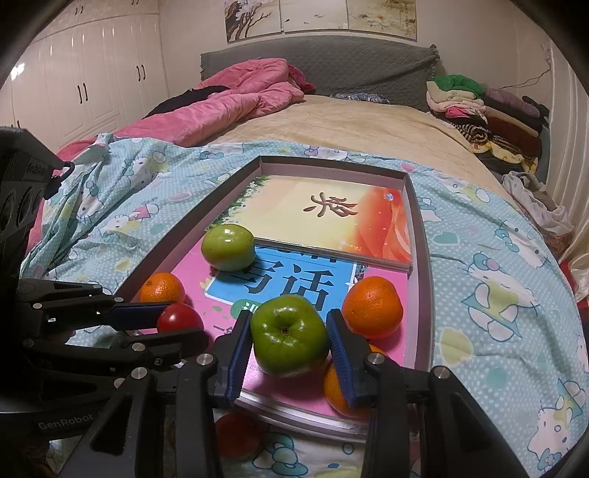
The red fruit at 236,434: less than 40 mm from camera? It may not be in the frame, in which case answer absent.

Nope

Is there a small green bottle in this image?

Nope

